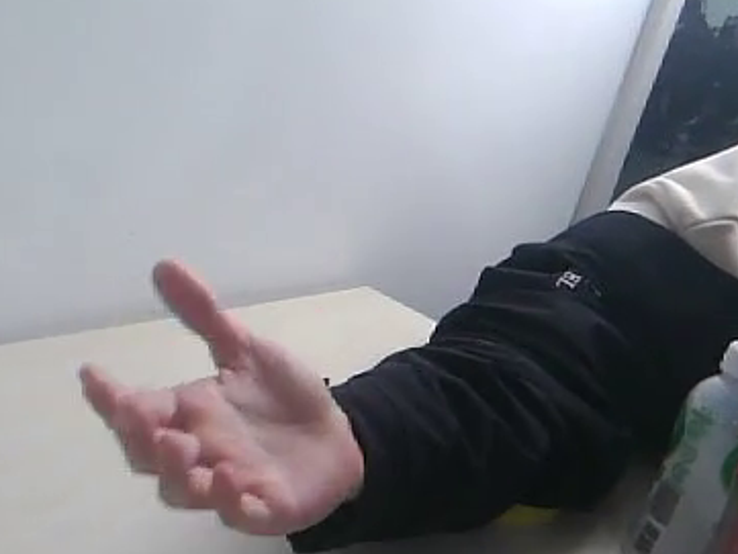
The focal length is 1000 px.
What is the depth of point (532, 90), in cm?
125.8
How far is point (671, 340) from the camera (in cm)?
75.7
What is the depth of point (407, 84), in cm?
105.9
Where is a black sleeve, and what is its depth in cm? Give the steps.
Location: (563, 371)
Endpoints: (463, 305), (596, 501)
Size in pixels = √((596 − 463)² + (501 − 305)²) = 237 px
True size ≈ 17.4 cm
Distance = focal length × true size / size in pixels = 1000 × 17.4 / 237 = 73.4 cm
